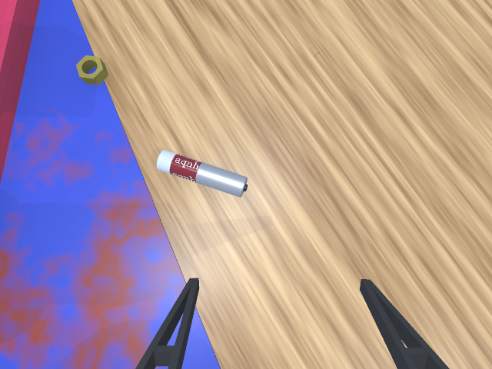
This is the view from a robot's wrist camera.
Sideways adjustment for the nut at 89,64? Left 9.6 cm.
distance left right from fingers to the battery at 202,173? Left 3.2 cm.
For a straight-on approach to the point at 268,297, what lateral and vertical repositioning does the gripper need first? Left 0.1 cm and down 3.5 cm.
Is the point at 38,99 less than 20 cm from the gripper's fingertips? Yes.
